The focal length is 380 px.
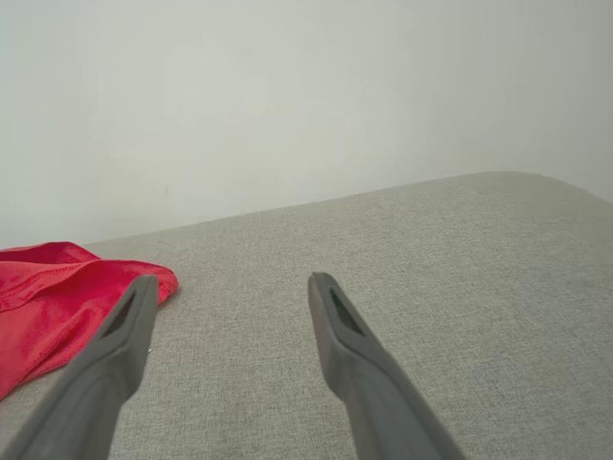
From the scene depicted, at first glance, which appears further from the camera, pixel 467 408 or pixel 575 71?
pixel 575 71

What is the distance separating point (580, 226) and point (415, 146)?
300 millimetres

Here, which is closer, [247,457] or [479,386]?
[247,457]

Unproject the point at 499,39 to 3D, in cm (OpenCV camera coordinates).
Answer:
(25.2, -25.0, 57.3)

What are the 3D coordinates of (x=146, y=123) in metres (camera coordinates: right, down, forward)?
(-0.232, -0.155, 0.546)

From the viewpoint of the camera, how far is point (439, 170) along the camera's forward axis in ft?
2.065

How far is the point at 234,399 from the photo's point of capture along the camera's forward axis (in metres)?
0.203

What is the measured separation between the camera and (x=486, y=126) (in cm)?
61.5

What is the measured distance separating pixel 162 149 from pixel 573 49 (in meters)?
0.585

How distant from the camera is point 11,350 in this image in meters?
0.215

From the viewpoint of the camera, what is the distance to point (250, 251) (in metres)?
0.350

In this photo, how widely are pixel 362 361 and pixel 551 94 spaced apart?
659 mm

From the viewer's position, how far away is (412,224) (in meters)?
0.368

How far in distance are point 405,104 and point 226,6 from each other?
0.903 ft

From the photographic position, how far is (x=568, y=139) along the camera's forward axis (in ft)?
2.089

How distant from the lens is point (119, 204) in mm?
582

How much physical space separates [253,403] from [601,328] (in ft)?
0.674

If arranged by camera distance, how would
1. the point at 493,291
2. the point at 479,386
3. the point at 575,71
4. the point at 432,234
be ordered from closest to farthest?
the point at 479,386 → the point at 493,291 → the point at 432,234 → the point at 575,71

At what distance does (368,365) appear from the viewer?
0.264 feet

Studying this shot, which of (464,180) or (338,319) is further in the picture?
(464,180)

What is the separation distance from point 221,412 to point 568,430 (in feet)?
0.552

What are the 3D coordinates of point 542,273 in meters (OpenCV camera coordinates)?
(0.162, 0.031, 0.287)

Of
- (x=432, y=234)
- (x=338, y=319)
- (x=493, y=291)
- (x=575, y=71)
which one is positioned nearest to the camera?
(x=338, y=319)
